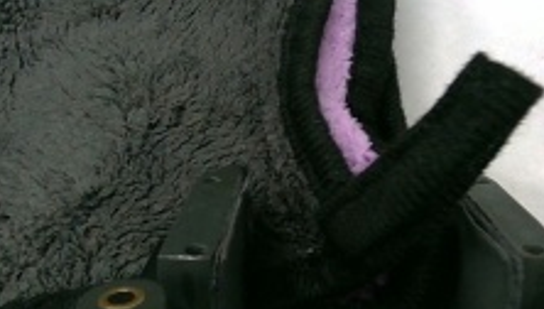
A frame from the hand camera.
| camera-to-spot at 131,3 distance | 162mm |
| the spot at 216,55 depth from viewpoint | 128mm |
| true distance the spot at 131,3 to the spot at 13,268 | 87mm |
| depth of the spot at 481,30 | 133mm |
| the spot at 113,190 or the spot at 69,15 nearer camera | the spot at 113,190 |
